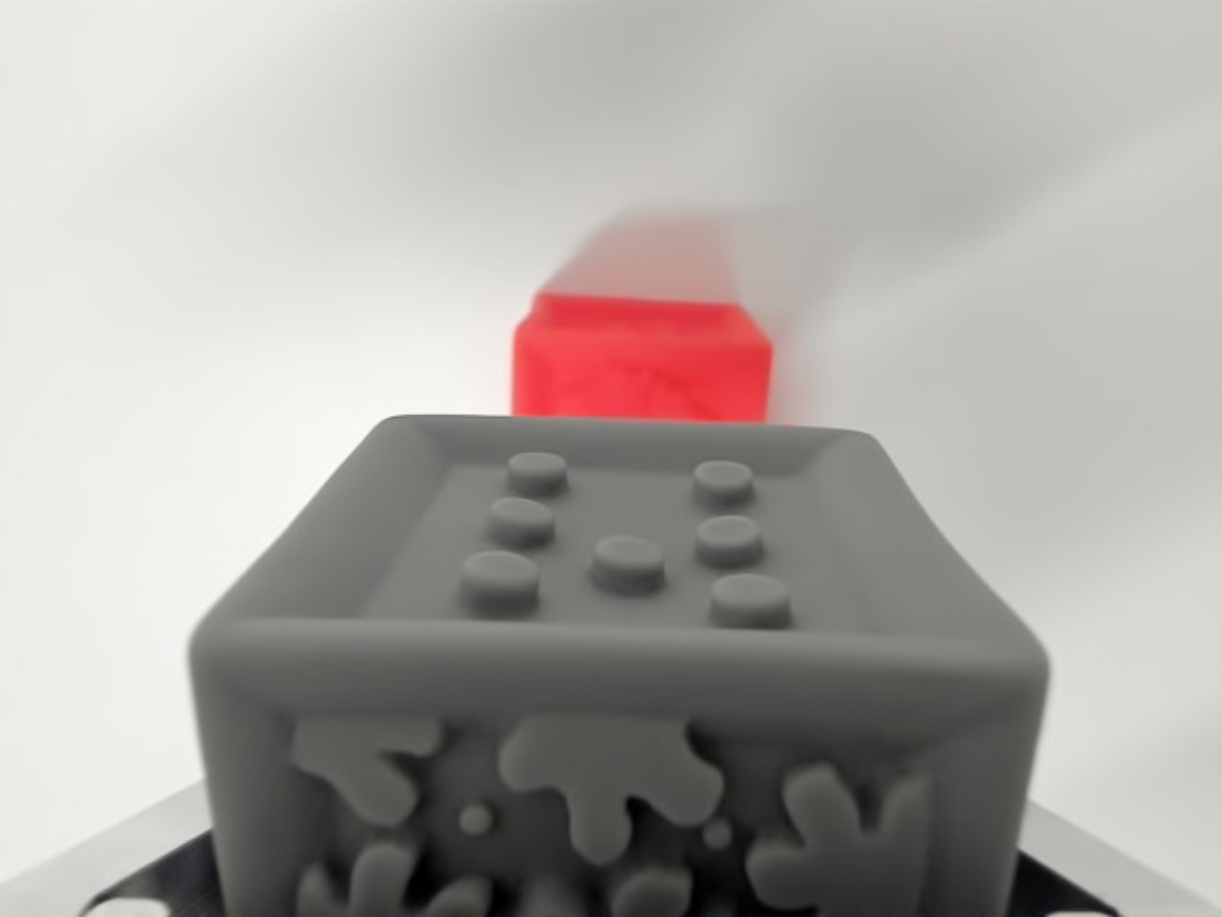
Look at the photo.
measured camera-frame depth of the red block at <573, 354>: 20 centimetres
